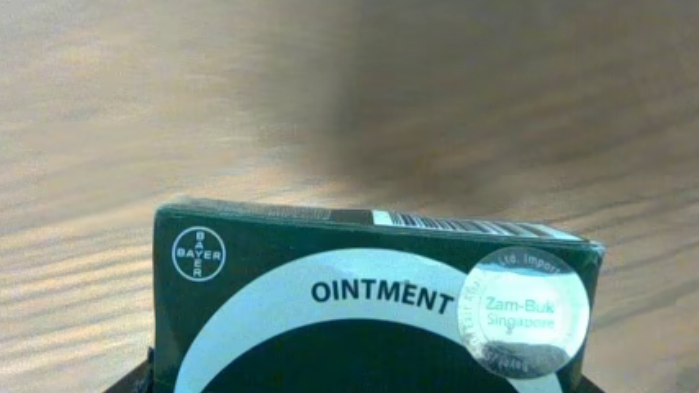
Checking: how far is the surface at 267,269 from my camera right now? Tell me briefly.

Close to 7.2 centimetres.

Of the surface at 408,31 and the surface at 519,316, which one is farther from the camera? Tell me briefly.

The more distant is the surface at 408,31.

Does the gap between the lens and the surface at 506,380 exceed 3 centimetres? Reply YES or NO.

YES

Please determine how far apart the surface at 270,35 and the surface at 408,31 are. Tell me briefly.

I get 4.6 centimetres.

